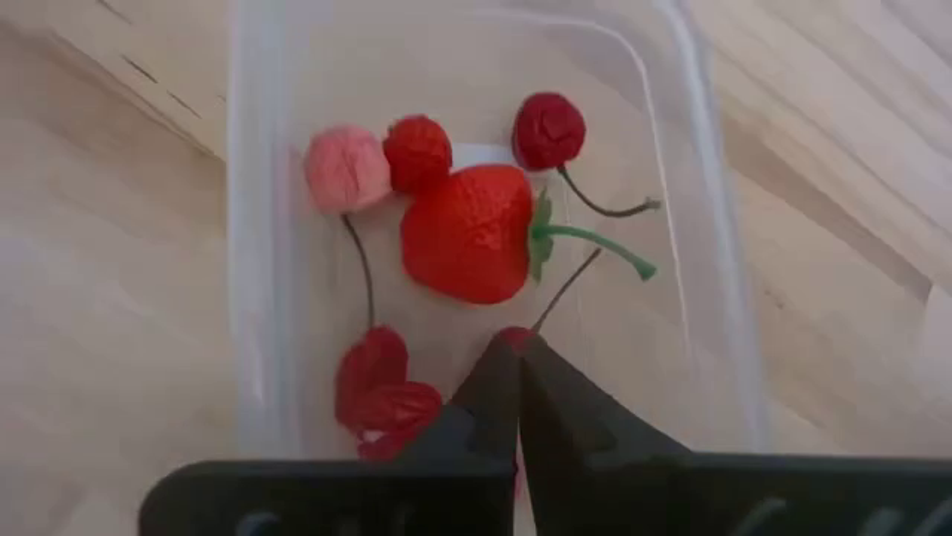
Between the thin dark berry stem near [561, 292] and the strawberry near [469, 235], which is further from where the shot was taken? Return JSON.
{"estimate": "thin dark berry stem"}
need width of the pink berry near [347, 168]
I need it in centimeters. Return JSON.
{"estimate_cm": 2.4}
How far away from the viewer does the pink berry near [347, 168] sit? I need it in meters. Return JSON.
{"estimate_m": 0.137}
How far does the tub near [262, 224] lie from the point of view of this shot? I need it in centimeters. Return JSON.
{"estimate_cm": 15.2}
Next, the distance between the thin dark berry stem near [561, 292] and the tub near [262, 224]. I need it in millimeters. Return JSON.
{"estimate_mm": 103}
